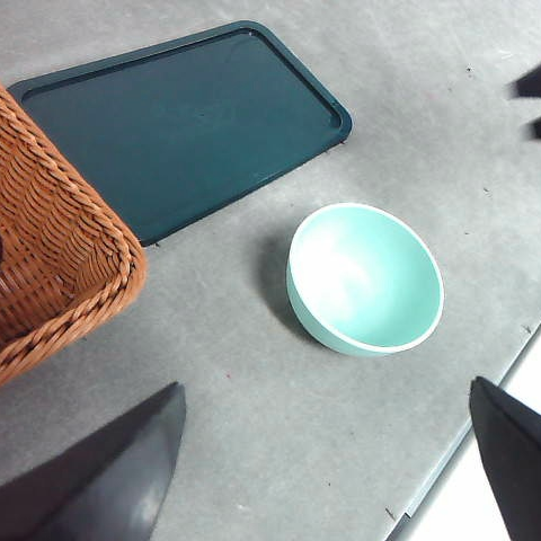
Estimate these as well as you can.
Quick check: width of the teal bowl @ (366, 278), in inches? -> approximately 4.7 inches
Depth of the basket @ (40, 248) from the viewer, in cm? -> approximately 32.9 centimeters
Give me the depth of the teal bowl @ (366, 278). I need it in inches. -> approximately 17.1 inches
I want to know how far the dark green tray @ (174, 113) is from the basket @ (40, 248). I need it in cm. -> approximately 17.0 centimeters
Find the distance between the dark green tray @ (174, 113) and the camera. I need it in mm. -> approximately 437 millimeters
